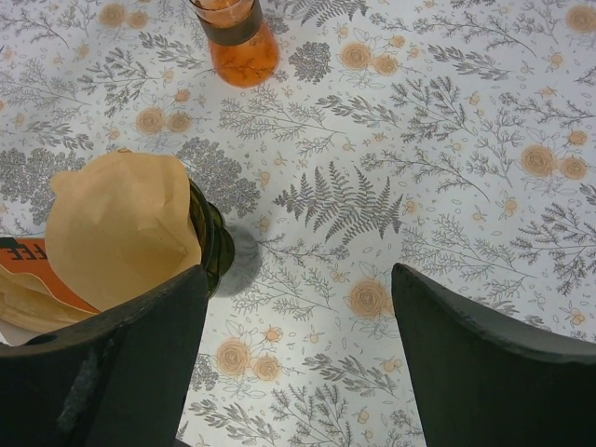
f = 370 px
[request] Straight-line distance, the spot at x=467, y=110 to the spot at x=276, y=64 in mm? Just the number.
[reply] 253
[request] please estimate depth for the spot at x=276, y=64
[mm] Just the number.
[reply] 483
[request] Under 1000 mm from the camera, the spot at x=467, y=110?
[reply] Yes
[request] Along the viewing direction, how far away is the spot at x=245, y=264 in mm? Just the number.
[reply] 445
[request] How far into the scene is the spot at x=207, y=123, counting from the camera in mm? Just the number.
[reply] 482
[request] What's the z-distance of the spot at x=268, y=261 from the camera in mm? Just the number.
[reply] 443
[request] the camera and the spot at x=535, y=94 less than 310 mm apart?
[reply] No
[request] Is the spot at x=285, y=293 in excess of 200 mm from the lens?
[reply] Yes
